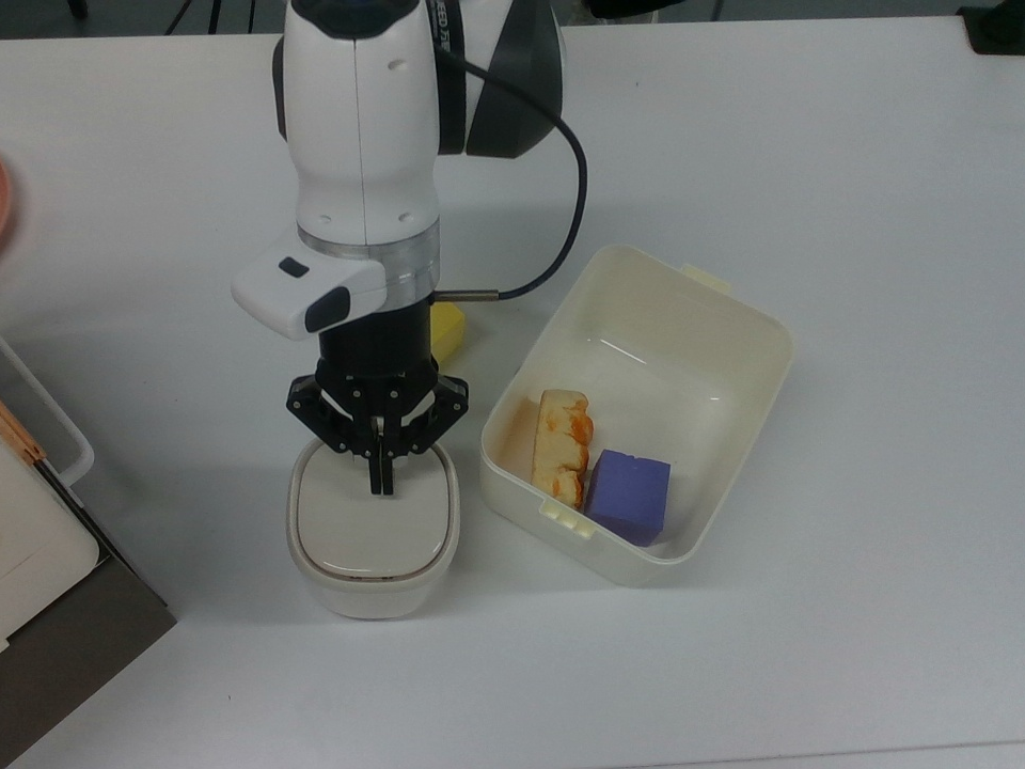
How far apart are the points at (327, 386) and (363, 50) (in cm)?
24.2
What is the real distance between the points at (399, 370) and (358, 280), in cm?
8.4
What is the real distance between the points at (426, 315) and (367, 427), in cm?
9.9
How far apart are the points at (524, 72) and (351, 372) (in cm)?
21.4
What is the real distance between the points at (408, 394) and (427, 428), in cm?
3.2
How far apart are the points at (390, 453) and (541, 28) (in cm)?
30.3
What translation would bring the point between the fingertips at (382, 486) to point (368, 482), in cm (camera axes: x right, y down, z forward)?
-1.0, -0.4, -1.2
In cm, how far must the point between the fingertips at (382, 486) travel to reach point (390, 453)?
4.6
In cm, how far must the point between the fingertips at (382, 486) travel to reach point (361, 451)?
4.9
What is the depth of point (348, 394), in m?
0.646
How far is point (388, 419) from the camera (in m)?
0.660
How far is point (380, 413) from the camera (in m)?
0.666
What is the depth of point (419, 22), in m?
0.500
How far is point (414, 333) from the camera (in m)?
0.609
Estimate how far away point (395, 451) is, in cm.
68.4
